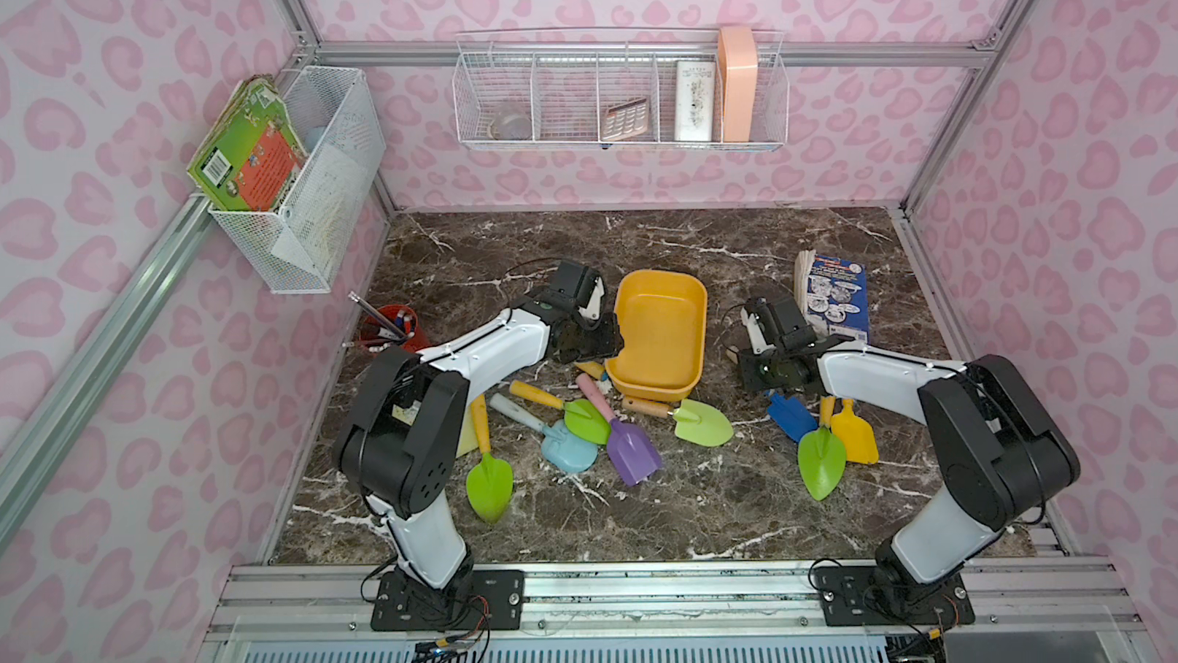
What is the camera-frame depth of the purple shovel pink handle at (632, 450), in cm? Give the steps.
Edge pixels: (618, 422), (646, 478)
Physical span ≈ 9.5 cm
Apparent span = sqrt((646 - 618)^2 + (478 - 422)^2) = 63 px
Focal length ≈ 550 px
Distance from the camera = focal length * physical span / apparent span = 550 * 9.5 / 63 = 82.9 cm
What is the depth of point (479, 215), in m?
1.226
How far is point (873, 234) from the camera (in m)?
1.188
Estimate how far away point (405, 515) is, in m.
0.492
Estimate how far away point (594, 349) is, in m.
0.835
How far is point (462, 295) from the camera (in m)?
1.094
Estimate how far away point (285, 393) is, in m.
0.916
